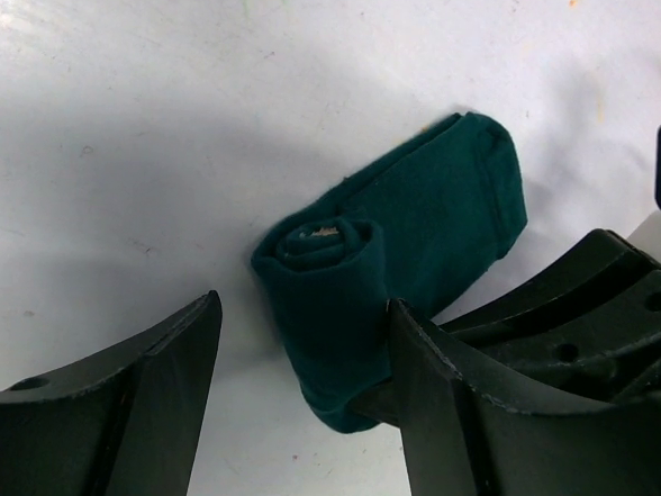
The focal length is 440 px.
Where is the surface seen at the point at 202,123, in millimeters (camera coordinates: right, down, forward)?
(-39, -38, 133)

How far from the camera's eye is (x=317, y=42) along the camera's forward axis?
14.7cm

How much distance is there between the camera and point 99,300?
0.427 feet

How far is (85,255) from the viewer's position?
125 mm

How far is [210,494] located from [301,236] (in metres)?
0.12

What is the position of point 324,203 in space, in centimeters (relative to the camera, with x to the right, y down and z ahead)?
(-0.2, -1.7, 16.6)

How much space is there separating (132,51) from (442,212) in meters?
0.13

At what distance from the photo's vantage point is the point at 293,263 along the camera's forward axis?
14.4 centimetres

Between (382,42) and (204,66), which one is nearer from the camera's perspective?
(204,66)

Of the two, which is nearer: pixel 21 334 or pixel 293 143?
pixel 21 334

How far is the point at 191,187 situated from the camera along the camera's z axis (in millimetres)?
137

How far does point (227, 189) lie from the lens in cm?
14.3

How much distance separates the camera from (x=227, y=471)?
178mm

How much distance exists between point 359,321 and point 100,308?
3.20 inches

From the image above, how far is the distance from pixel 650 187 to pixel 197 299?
0.34 metres

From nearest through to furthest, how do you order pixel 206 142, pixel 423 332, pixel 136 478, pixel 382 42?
pixel 136 478 < pixel 423 332 < pixel 206 142 < pixel 382 42

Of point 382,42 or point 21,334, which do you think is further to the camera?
point 382,42

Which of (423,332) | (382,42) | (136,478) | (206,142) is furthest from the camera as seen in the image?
(382,42)

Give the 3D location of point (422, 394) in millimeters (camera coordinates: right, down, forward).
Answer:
(21, 34, 101)

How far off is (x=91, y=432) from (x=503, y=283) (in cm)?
23.2

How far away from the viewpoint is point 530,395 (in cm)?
7.2

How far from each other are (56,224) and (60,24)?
0.05 meters

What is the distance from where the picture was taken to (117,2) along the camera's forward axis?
11.2 centimetres
